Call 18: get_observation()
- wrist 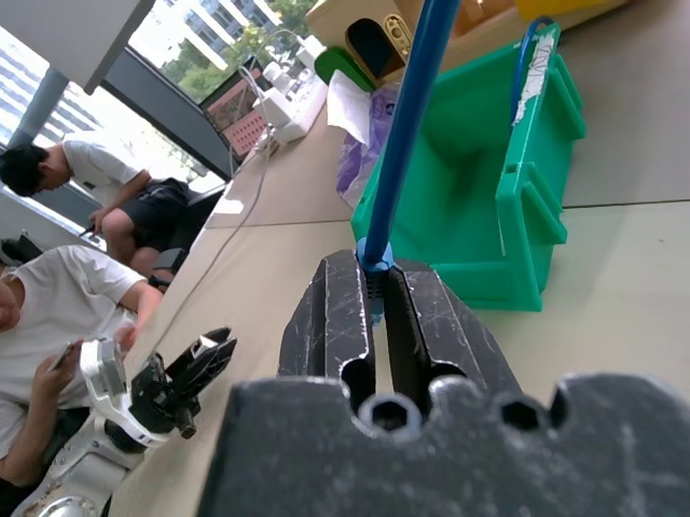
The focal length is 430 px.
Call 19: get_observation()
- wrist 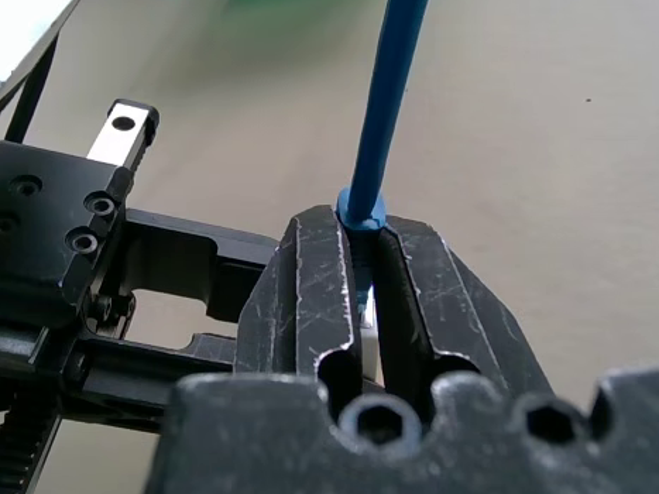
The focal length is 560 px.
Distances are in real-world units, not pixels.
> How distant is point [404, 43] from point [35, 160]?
81 mm
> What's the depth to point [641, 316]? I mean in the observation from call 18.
214 mm
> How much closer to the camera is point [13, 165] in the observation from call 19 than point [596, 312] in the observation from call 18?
120 mm
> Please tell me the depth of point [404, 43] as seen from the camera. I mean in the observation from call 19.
73 mm
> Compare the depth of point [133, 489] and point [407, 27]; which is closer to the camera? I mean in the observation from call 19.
point [407, 27]
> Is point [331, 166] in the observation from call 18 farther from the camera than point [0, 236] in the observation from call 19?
yes
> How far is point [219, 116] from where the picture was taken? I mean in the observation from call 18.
1019 mm
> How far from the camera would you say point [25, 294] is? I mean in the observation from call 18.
935 mm
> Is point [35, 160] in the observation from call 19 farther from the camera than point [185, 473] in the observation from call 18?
no
